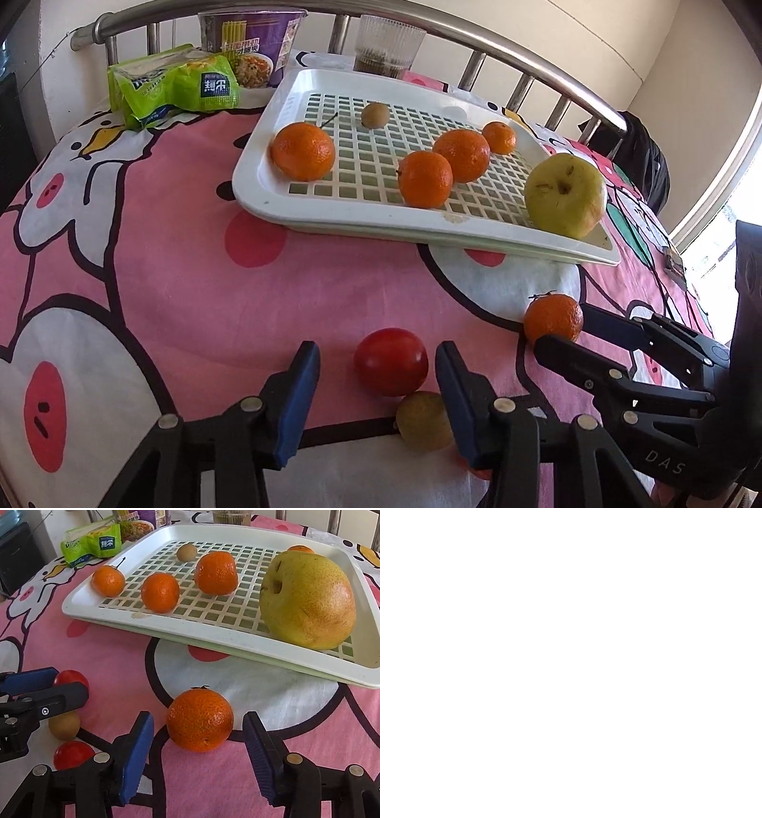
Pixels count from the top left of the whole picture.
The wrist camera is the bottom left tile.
[request] please estimate depth for the loose tangerine at (199, 719)
Answer in a sentence.
[reply] The loose tangerine at (199, 719) is at a depth of 114 mm.
[request] please estimate depth for point (21, 606)
Answer in a sentence.
[reply] Point (21, 606) is at a depth of 289 mm.
[request] please estimate depth for point (223, 677)
Answer in a sentence.
[reply] Point (223, 677) is at a depth of 164 mm.
[request] please estimate depth for point (293, 706)
Answer in a sentence.
[reply] Point (293, 706) is at a depth of 141 mm.
[request] please estimate depth for point (150, 684)
Answer in a sentence.
[reply] Point (150, 684) is at a depth of 168 mm.
